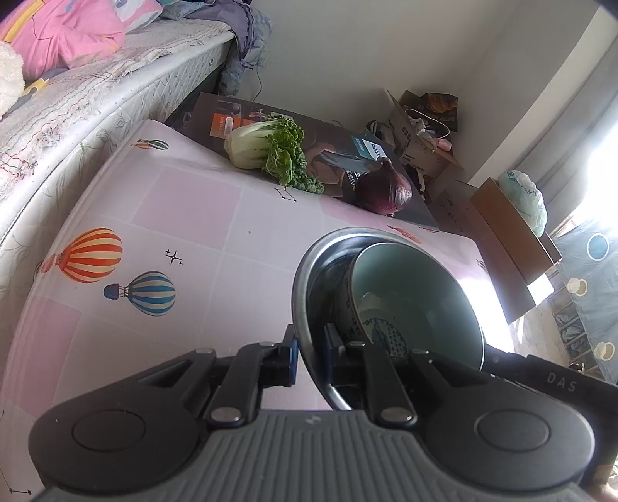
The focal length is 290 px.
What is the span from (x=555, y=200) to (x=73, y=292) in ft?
5.397

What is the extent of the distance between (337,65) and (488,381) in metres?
1.720

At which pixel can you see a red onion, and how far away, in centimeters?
(384,189), 46.1 centimeters

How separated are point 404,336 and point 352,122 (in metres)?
1.713

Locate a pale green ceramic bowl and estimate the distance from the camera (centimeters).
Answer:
(417,294), 20.9 centimeters

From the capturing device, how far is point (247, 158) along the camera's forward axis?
0.409 m

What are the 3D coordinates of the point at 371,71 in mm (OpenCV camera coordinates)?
(343, -1102, 1365)

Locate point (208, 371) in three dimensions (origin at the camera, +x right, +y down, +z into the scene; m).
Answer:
(-0.031, 0.033, 0.078)

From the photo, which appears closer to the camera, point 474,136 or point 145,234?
point 145,234

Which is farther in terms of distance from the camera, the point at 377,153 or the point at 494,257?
the point at 494,257

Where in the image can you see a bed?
(77, 97)

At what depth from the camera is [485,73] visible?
1.149 metres

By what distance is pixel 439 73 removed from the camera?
1.320m

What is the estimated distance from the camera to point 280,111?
0.639 meters

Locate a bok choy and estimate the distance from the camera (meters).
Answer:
(267, 149), 0.407 meters

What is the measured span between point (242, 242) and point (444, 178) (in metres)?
1.485

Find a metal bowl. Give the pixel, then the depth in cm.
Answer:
(309, 270), 15.5 cm

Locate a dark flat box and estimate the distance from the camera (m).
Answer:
[216,116], 0.514 m

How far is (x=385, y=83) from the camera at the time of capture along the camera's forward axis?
141.7 centimetres

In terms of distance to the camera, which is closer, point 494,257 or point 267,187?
point 267,187

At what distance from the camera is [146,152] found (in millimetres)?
314

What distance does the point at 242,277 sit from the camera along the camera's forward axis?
264 mm

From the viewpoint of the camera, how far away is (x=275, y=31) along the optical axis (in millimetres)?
1168
